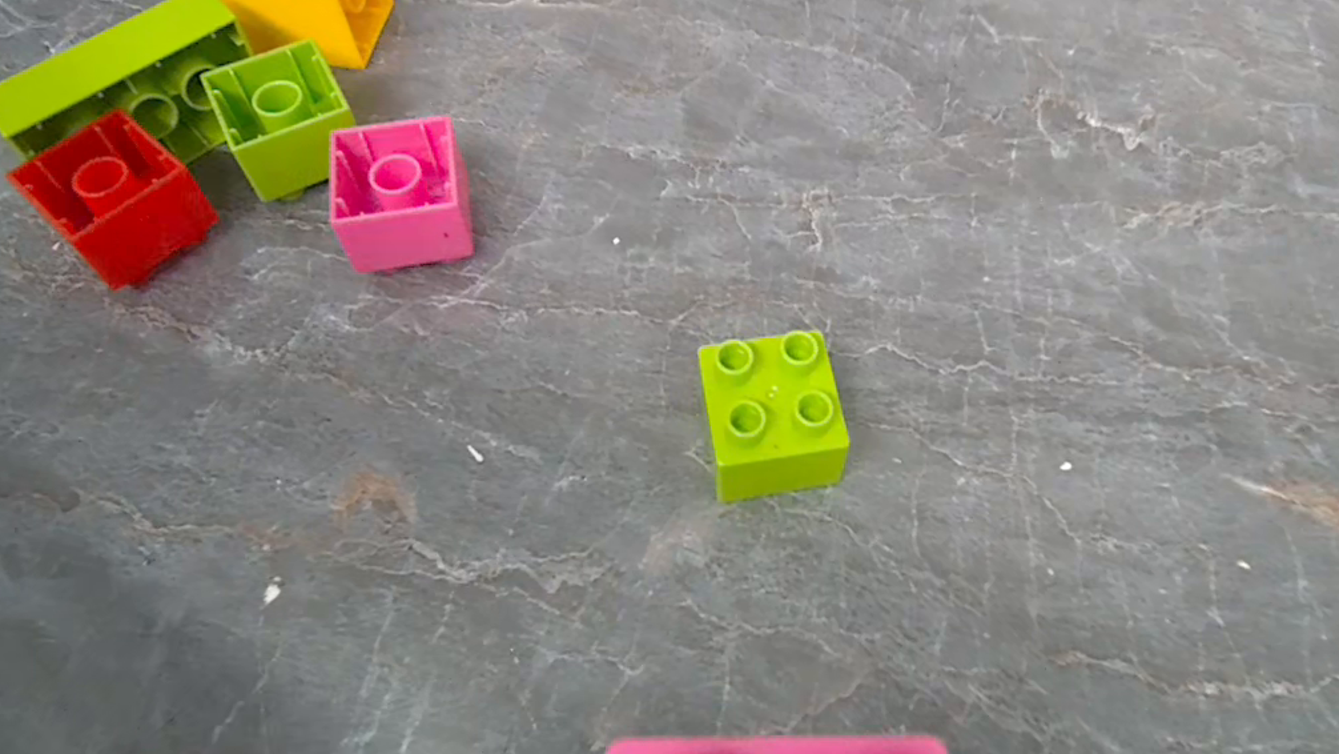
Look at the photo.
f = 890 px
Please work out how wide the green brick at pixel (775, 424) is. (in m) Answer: 0.031
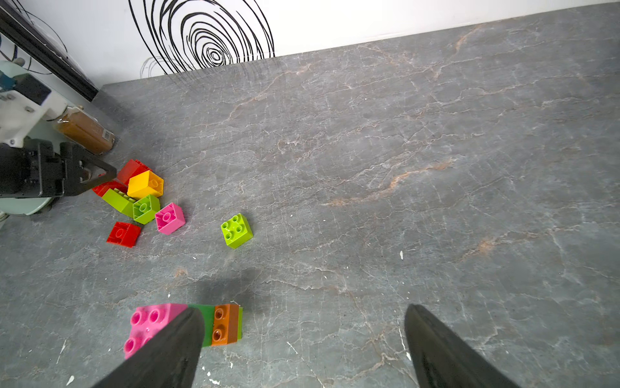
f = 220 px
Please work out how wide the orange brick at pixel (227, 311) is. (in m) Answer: 0.023
